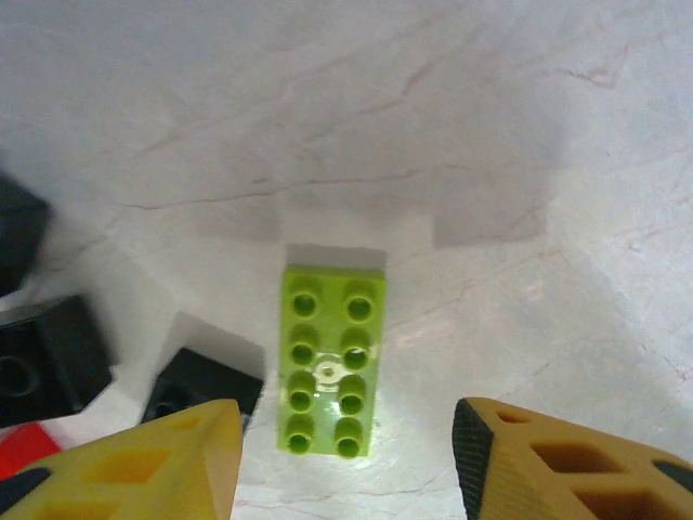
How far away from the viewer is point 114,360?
14.7cm

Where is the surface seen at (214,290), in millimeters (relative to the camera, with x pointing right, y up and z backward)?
(-41, -10, -139)

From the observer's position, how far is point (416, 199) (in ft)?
0.422

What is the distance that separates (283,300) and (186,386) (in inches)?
1.58

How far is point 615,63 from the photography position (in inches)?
4.59

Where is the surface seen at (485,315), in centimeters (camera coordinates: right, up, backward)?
(4.7, -1.8, -13.8)

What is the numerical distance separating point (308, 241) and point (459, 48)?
0.229 feet

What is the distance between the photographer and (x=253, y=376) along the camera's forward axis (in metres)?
0.146

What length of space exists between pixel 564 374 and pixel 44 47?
189 mm

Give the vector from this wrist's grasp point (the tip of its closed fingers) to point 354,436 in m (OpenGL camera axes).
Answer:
(0.003, -0.020, -0.042)

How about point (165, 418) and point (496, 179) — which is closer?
point (165, 418)

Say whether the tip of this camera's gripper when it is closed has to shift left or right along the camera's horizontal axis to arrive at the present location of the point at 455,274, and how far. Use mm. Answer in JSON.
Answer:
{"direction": "right", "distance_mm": 34}

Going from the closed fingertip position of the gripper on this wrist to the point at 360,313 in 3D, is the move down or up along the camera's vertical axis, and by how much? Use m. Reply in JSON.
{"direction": "up", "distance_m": 0.019}

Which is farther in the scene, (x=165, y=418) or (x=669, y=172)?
(x=669, y=172)

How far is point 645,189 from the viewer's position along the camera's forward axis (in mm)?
126

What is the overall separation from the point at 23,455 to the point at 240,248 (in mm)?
104

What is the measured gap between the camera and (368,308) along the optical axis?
12.9 cm

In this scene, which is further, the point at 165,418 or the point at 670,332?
the point at 670,332

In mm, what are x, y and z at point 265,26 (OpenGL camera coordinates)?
(-21, 65, -117)

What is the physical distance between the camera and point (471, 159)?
0.125m

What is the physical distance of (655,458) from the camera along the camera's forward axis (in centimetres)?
6.4

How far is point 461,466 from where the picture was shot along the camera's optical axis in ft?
0.290

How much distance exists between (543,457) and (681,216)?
101 mm

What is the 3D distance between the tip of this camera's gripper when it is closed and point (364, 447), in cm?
5.4

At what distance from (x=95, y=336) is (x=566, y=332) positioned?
0.506 feet
